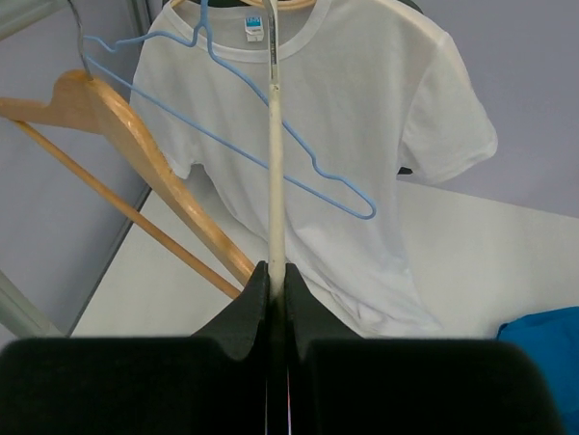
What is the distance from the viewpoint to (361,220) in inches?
23.08

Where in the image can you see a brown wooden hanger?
[139,154]

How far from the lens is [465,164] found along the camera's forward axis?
1.474 feet

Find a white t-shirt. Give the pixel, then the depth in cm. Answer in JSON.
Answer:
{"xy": [359, 116], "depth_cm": 46.1}

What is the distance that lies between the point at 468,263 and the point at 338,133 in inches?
16.37

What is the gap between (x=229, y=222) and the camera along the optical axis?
729 millimetres

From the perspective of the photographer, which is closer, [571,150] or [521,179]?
[571,150]

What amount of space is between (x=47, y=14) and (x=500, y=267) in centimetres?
77.6

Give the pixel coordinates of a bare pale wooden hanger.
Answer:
(275, 163)

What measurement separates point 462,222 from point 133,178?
0.679 meters

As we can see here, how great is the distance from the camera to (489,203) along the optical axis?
818 mm

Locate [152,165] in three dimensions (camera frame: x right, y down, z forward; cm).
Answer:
(-8.8, -3.3, 24.0)

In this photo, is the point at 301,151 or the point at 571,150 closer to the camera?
the point at 301,151

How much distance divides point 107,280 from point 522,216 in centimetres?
83.6

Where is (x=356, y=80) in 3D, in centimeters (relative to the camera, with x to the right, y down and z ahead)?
(7.7, -15.6, 43.2)

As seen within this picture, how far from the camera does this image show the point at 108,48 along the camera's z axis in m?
0.545

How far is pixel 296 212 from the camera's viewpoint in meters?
0.582

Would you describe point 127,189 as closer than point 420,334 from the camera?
No

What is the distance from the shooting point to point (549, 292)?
69.8cm

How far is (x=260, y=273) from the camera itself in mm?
131
